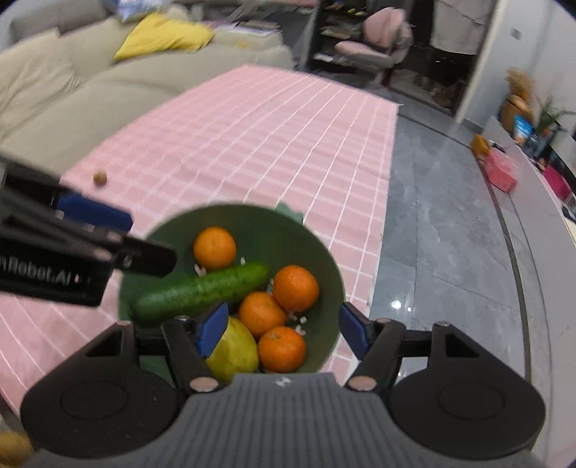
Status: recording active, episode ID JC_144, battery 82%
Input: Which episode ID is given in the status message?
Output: JC_144
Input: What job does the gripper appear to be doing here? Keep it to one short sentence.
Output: It seems to be picking up or placing produce in a bowl.
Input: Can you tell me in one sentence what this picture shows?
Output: A black gripper hovers over a dark green bowl of orange, green and yellow produce on a pink checked cloth, with a sofa and a grey tiled floor behind.
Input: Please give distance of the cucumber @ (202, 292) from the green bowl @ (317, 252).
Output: 113 mm
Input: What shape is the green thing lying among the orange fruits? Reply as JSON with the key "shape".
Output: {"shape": "long and cylindrical"}
